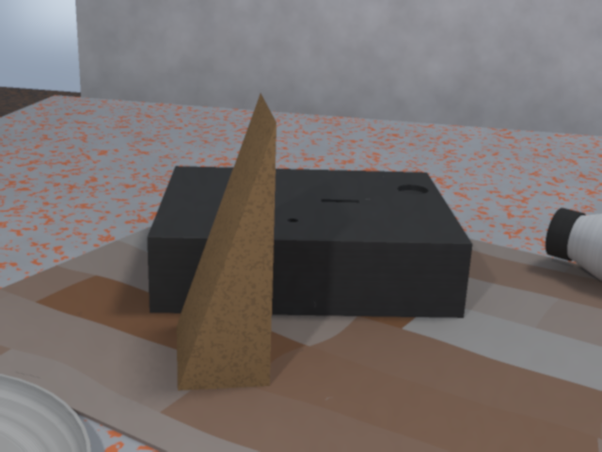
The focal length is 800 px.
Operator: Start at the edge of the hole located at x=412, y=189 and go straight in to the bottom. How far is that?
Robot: approx. 4 millimetres
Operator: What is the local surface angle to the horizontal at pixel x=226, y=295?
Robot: approx. 90°
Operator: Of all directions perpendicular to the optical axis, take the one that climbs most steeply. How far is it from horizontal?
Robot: approx. 70°
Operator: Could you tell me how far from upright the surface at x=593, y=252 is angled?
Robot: approx. 1°
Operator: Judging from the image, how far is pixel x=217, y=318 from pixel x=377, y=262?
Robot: approx. 104 millimetres
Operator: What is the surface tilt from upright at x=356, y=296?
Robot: approx. 0°
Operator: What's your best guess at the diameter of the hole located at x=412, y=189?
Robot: approx. 19 millimetres
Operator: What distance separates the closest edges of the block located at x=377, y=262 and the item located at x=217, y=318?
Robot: approx. 9 millimetres
